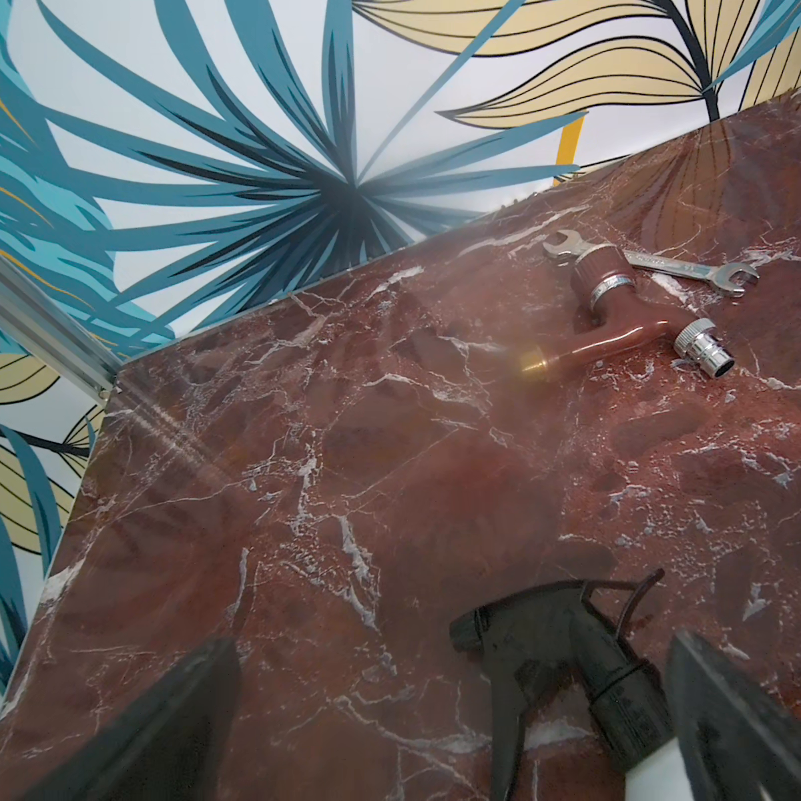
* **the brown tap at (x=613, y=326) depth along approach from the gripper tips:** 19.9 centimetres
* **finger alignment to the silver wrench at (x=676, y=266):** Right: 15.8 centimetres, up: 2.4 centimetres
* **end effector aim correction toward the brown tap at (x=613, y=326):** Right: 10.0 centimetres, up: 0.1 centimetres
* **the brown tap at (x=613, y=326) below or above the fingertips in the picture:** Above
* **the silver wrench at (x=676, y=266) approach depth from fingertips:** 25.5 centimetres
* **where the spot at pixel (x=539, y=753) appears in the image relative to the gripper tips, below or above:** Below
